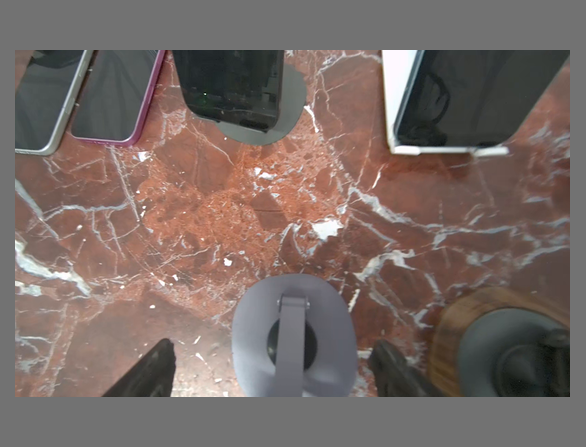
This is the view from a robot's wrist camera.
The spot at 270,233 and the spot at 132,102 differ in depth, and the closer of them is the spot at 270,233.
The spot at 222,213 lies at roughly 18.2 cm from the camera.
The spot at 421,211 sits 17.6 cm from the camera.
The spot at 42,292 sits 17.1 cm from the camera.
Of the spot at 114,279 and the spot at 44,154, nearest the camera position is the spot at 114,279.
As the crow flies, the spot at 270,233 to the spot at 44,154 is 23.5 cm.
